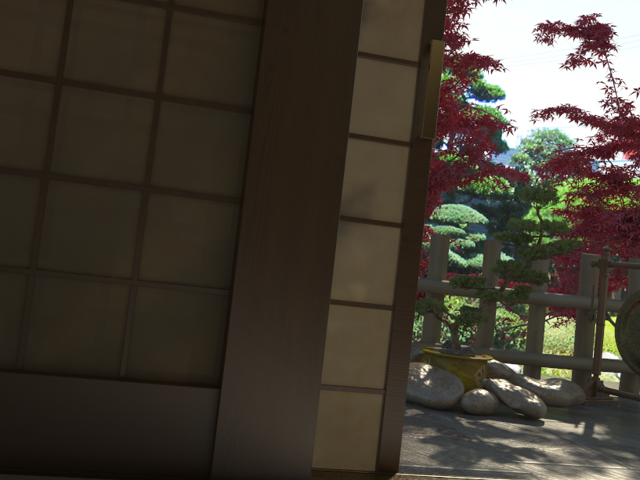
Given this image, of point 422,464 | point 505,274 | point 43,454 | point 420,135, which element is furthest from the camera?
point 505,274

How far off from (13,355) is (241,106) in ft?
2.88

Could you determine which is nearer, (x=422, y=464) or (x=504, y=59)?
(x=422, y=464)

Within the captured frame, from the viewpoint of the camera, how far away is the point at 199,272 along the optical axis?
6.13 feet

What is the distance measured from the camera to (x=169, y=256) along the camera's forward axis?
6.08 ft

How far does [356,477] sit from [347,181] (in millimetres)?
852

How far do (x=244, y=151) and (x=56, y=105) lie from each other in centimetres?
50

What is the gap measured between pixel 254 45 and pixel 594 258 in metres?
3.97

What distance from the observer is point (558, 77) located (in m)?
8.82

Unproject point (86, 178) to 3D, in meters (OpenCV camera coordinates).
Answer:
(-0.61, -0.16, 1.81)

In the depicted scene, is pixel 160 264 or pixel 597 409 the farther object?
pixel 597 409

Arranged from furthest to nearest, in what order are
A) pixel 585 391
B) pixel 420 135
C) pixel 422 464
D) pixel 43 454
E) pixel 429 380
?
pixel 585 391
pixel 429 380
pixel 422 464
pixel 420 135
pixel 43 454

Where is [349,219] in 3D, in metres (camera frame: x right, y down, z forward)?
(0.09, -0.06, 2.07)

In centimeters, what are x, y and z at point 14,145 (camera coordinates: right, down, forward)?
(-79, -24, 177)

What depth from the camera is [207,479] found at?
1801 mm

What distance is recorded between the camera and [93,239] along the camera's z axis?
5.94 feet

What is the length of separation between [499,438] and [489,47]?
6.69 m

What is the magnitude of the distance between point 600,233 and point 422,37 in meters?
4.76

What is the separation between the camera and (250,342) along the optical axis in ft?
5.91

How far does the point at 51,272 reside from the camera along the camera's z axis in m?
1.78

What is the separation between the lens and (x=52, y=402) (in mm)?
1736

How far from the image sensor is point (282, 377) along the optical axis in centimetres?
182

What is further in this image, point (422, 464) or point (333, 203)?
point (422, 464)
